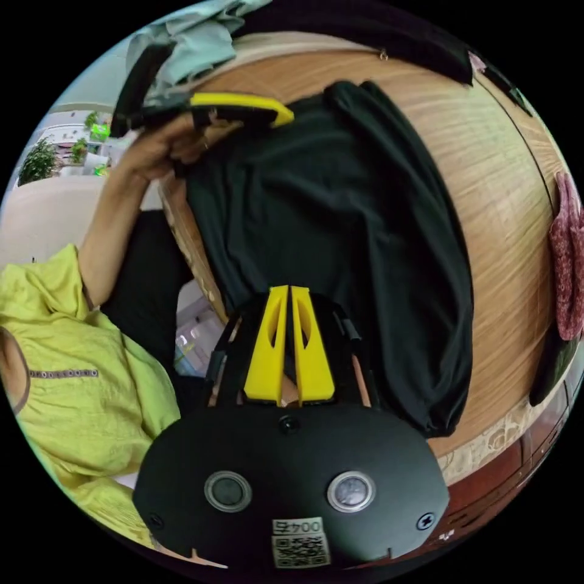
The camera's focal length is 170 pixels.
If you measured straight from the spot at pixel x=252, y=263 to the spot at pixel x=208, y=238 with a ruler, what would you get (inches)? 1.8
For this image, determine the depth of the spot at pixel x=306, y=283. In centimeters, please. 11.8
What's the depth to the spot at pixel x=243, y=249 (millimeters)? 122
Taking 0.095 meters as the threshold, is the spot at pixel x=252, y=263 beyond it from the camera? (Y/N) Y
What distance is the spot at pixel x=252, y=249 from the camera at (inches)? 4.8
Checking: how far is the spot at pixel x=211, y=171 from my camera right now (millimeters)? 113
